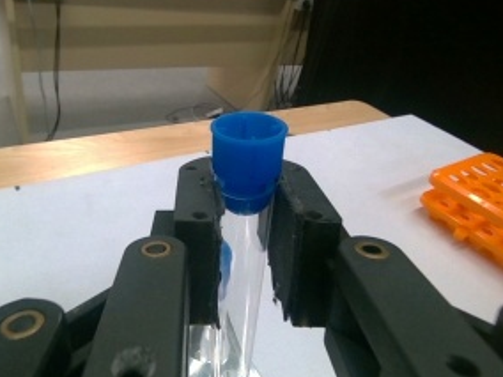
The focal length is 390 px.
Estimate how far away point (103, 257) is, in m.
0.29
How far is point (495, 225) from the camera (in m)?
0.34
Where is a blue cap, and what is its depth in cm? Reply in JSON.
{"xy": [239, 177], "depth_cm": 9.4}
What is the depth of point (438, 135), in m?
0.57
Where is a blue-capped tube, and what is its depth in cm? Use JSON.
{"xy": [243, 252], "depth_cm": 10.0}
